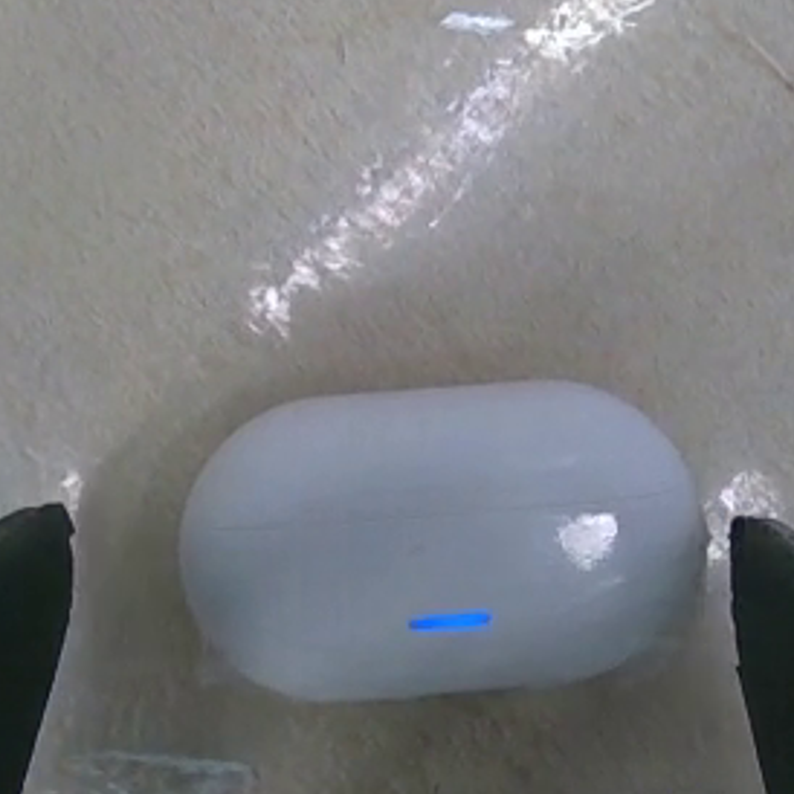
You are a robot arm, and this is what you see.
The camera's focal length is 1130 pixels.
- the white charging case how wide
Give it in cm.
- 3.9 centimetres.
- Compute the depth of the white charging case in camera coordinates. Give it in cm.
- 13.8 centimetres.
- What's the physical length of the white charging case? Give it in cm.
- 6.6 centimetres.
